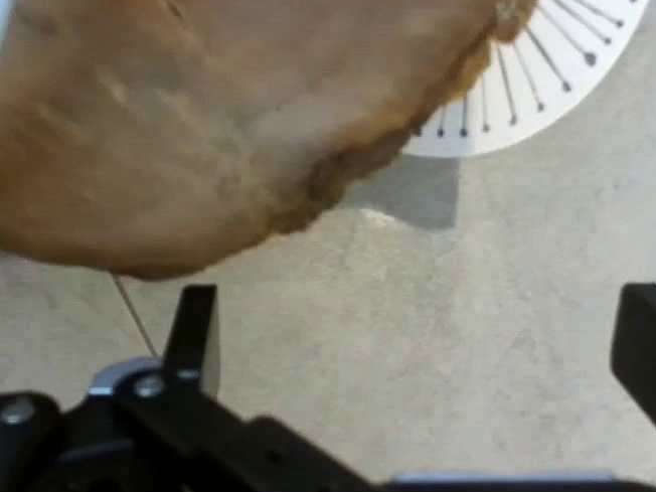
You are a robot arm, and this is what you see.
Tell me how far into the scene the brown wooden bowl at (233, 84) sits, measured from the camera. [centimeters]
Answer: 13.4
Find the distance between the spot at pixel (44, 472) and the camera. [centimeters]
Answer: 9.7
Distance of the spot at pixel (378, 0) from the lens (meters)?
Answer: 0.133
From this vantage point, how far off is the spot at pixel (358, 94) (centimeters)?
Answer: 13.5
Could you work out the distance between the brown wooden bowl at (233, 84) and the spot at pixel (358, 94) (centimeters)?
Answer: 2.3
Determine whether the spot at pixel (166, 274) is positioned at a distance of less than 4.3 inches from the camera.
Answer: No.
